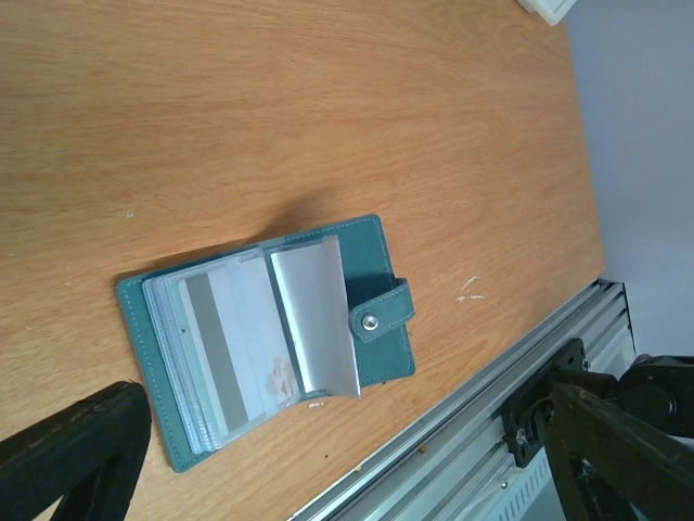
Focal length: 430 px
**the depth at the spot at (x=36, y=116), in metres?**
~0.192 m

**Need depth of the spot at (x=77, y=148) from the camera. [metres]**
~0.202 m

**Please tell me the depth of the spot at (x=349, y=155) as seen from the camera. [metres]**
~0.316 m

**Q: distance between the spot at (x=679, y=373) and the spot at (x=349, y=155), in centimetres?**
~35.2 cm

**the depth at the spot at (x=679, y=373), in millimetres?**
~377 mm

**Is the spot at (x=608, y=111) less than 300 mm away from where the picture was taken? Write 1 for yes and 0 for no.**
0

